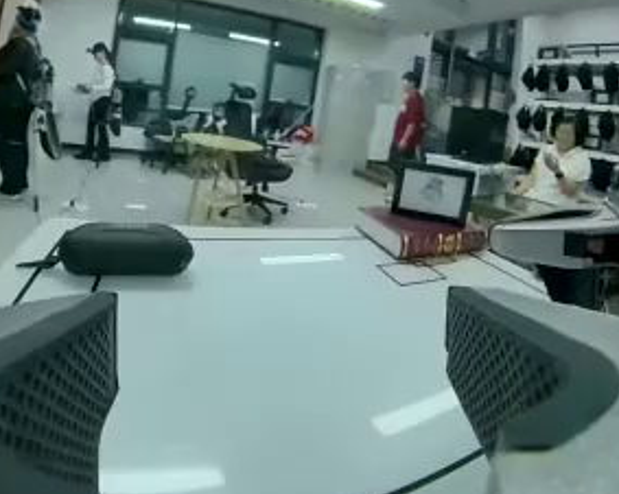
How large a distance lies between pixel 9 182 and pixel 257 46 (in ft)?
12.716

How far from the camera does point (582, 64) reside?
2.117m

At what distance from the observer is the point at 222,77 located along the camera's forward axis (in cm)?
440.3

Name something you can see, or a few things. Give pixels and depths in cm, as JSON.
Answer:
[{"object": "dark oval case", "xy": [125, 248], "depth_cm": 37.5}]

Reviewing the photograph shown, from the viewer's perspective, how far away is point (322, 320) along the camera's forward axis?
16.15 inches

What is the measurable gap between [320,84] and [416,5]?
1.983 metres

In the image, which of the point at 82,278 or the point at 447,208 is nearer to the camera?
the point at 82,278

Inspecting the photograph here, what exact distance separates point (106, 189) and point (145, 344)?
3.149 m

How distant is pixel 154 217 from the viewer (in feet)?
8.323

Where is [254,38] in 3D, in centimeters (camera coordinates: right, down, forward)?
(-84.4, -313.8, 427.6)

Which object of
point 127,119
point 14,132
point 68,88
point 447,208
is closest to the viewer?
point 447,208

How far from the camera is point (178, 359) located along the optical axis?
310 millimetres

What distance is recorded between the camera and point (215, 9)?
12.689ft

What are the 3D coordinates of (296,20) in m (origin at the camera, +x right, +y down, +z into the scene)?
(-0.183, -3.492, 4.305)

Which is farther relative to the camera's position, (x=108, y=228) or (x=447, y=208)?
(x=447, y=208)

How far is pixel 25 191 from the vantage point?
7.452 feet

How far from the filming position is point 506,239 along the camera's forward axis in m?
0.246

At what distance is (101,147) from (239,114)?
2.198m
